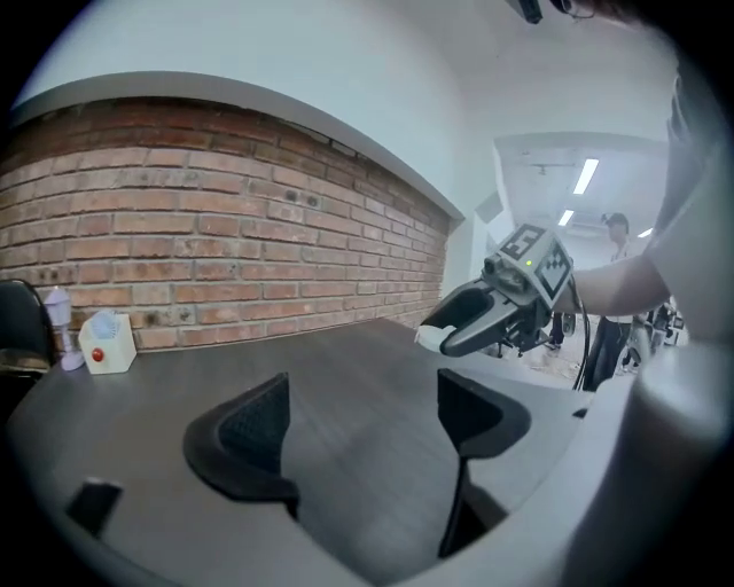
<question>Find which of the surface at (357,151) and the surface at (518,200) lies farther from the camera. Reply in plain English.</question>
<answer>That would be the surface at (518,200).</answer>
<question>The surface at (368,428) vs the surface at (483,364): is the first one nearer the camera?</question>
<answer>yes</answer>
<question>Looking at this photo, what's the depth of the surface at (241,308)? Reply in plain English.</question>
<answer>It's 43.8 centimetres away.</answer>
